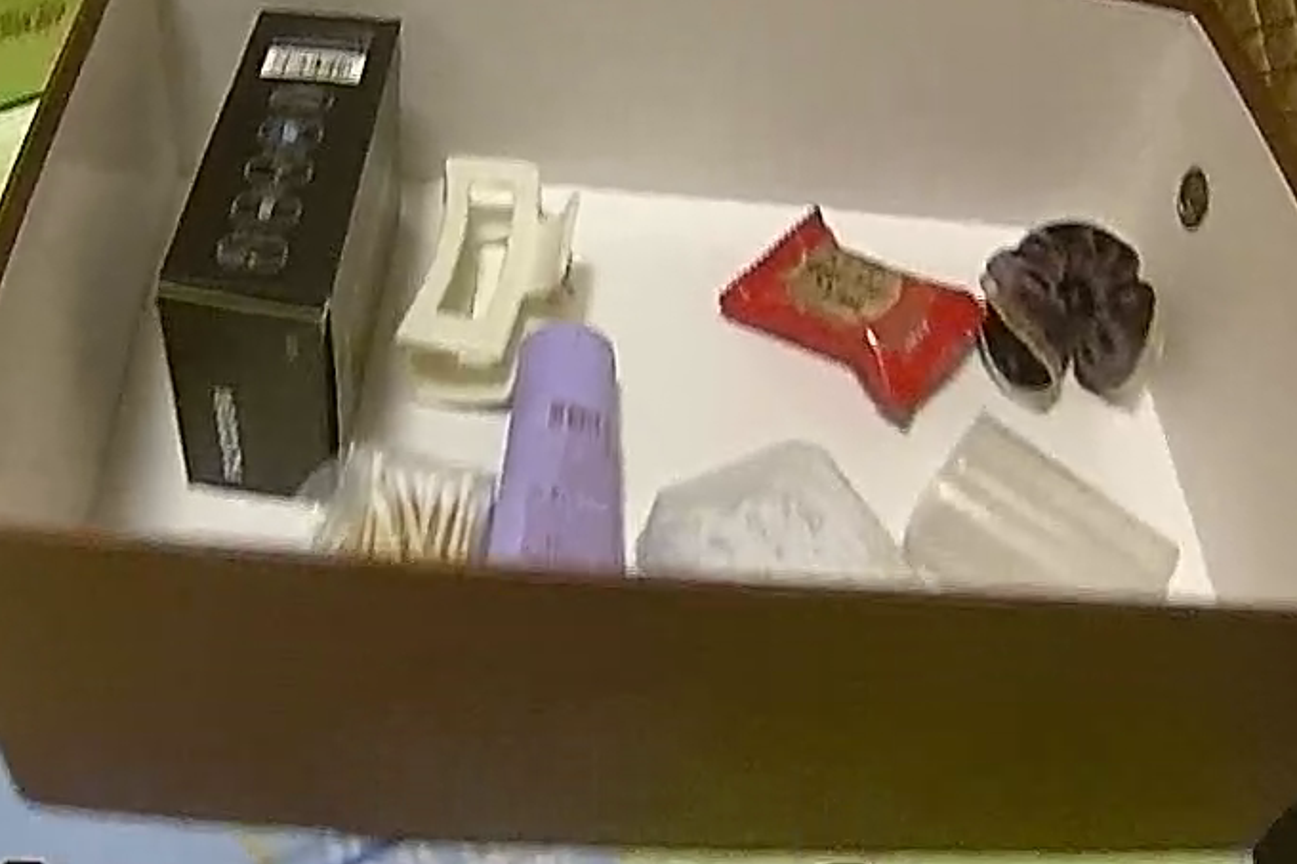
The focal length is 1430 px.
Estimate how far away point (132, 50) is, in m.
0.383
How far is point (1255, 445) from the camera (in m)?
0.365
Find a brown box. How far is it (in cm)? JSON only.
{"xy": [155, 641], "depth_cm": 26.7}
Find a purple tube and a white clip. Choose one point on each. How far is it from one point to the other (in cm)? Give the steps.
Purple tube: pixel (557, 512), depth ≈ 37.0 cm
White clip: pixel (504, 254), depth ≈ 43.6 cm
Gap across the image ≈ 8.2 cm
Depth gap = 43.6 − 37.0 = 6.6 cm
Total distance = √(gap across the image² + depth gap²) = √(8.2² + 6.6²) = 10.5 cm
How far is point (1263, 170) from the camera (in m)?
0.355
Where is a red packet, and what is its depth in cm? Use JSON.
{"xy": [823, 296], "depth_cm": 42.0}
